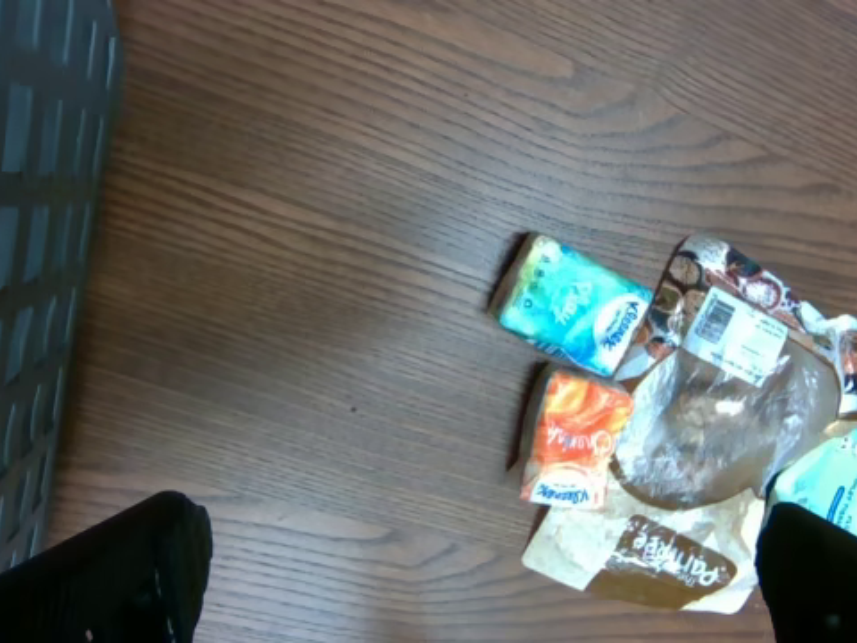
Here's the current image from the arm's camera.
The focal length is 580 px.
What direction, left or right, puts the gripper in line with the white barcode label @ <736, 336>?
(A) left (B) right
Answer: B
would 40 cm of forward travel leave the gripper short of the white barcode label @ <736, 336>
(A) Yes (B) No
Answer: B
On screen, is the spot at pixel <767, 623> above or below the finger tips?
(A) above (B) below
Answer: B
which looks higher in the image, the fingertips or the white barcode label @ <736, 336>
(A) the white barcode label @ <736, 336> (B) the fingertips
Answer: A
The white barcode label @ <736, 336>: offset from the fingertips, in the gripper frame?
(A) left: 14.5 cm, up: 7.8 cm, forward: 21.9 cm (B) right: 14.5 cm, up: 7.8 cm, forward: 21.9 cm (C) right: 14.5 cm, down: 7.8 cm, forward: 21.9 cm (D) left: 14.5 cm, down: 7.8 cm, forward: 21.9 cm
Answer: C
